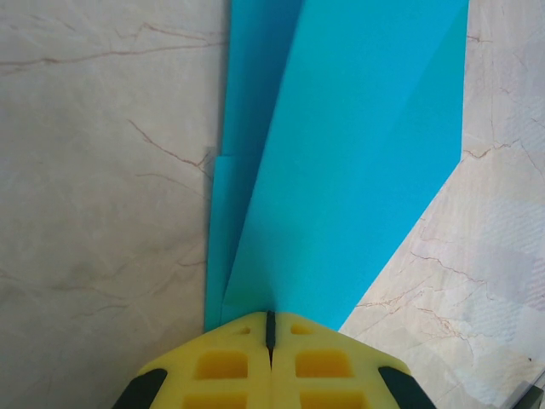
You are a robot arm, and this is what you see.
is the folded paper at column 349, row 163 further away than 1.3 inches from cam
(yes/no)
yes

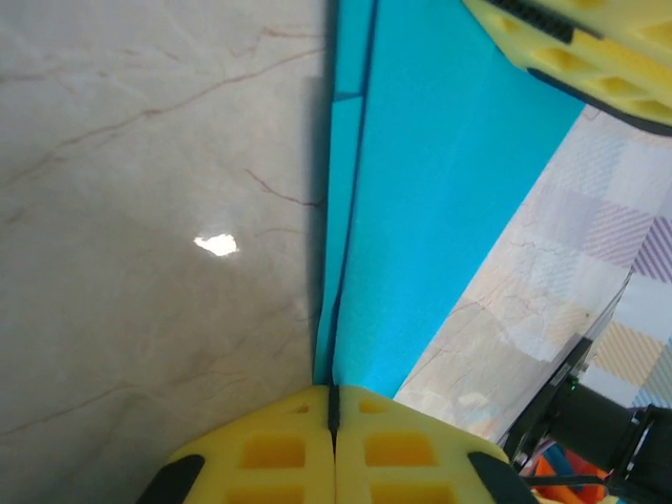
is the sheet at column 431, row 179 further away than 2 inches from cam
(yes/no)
yes

